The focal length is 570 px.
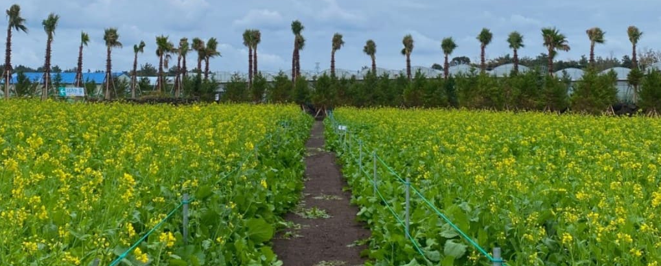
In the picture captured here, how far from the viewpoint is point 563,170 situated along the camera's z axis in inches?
307

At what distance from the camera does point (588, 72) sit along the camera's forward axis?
105 ft

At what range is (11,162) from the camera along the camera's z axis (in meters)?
4.54

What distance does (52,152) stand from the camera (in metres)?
7.10

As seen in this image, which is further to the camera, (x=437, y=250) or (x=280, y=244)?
(x=280, y=244)

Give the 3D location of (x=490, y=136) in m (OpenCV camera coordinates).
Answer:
(3.63, 0.08, 12.94)

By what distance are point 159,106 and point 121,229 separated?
1909 cm

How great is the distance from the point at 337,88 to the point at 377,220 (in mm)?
36327

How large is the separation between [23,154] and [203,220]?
191cm

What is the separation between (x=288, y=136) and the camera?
48.5 feet

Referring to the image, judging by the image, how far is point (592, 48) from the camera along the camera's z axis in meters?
48.7

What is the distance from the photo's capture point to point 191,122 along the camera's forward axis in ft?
41.5

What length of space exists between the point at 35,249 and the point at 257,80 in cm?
4166

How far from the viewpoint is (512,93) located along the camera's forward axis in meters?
35.4

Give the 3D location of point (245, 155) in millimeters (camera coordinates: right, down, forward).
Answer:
(-1242, 326, 8292)

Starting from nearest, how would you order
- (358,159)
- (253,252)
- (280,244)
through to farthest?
(253,252) → (280,244) → (358,159)

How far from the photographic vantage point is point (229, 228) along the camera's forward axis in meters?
5.57

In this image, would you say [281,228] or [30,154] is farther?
[281,228]

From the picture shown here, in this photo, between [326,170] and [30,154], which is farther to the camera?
[326,170]

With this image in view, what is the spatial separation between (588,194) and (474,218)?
4.16 feet

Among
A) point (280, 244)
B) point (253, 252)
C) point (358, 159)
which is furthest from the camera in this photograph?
point (358, 159)

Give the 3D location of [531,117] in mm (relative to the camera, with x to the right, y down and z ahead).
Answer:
(7680, -606, 21766)

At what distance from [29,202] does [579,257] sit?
4.02m
